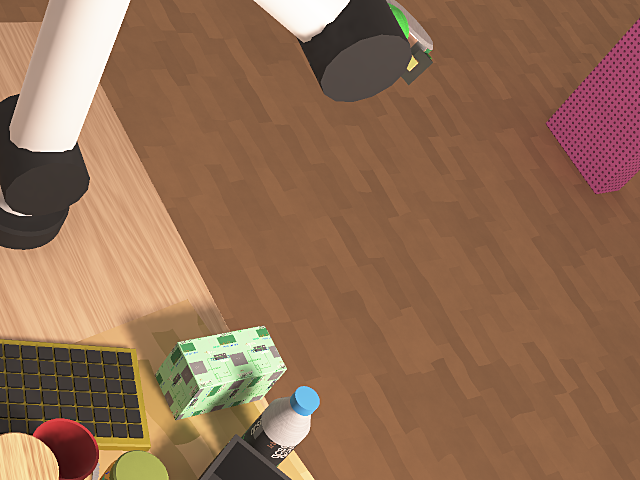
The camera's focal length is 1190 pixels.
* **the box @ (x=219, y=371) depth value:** 1.4 m
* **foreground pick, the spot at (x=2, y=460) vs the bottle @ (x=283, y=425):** The spot at (x=2, y=460)
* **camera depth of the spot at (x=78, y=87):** 1.3 m
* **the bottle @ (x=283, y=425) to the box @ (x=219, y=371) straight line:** 0.1 m
